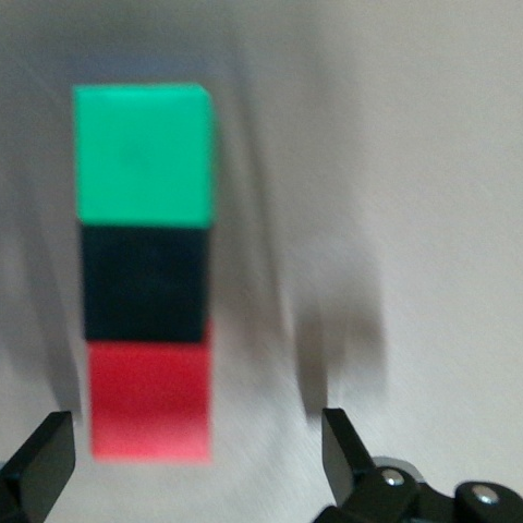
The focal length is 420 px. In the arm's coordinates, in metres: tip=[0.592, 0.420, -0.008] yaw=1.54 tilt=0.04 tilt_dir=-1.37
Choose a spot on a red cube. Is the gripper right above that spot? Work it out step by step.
Red cube: at (149, 400)
Where the gripper would land: (198, 416)
Error right in the image ≈ -0.011 m
Error up in the image ≈ 0.024 m
Image right, in the arm's axes = (cos(yaw), sin(yaw)) = (cos(1.54), sin(1.54)) = (0.031, 1.000)
Image up, in the arm's axes = (-sin(yaw), cos(yaw)) = (-1.000, 0.031)
Move = error right × image right + error up × image up = -0.011 × (0.031, 1.000) + 0.024 × (-1.000, 0.031) = (-0.024, -0.010) m
New position = tip + move = (0.592, 0.420) + (-0.024, -0.010) = (0.568, 0.410) m
Distance to move = √((-0.024)² + (-0.010)²) = 0.026 m
Lined up (within 0.02 m)? 0.026 ≥ 0.02, so no
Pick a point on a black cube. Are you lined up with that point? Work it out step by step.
Black cube: at (145, 282)
Where the gripper would land: (198, 416)
Error right in the image ≈ -0.010 m
Error up in the image ≈ 0.060 m
Image right, in the arm's axes = (cos(yaw), sin(yaw)) = (cos(1.54), sin(1.54)) = (0.031, 1.000)
Image up, in the arm's axes = (-sin(yaw), cos(yaw)) = (-1.000, 0.031)
Move = error right × image right + error up × image up = -0.010 × (0.031, 1.000) + 0.060 × (-1.000, 0.031) = (-0.060, -0.008) m
New position = tip + move = (0.592, 0.420) + (-0.060, -0.008) = (0.532, 0.412) m
Distance to move = √((-0.060)² + (-0.008)²) = 0.061 m
Lined up (within 0.02 m)? 0.061 ≥ 0.02, so no
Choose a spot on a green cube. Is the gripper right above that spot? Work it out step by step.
Green cube: at (143, 156)
Where the gripper would land: (198, 416)
Error right in the image ≈ -0.009 m
Error up in the image ≈ 0.094 m
Image right, in the arm's axes = (cos(yaw), sin(yaw)) = (cos(1.54), sin(1.54)) = (0.031, 1.000)
Image up, in the arm's axes = (-sin(yaw), cos(yaw)) = (-1.000, 0.031)
Move = error right × image right + error up × image up = -0.009 × (0.031, 1.000) + 0.094 × (-1.000, 0.031) = (-0.094, -0.006) m
New position = tip + move = (0.592, 0.420) + (-0.094, -0.006) = (0.498, 0.414) m
Distance to move = √((-0.094)² + (-0.006)²) = 0.094 m
Lined up (within 0.02 m)? 0.094 ≥ 0.02, so no
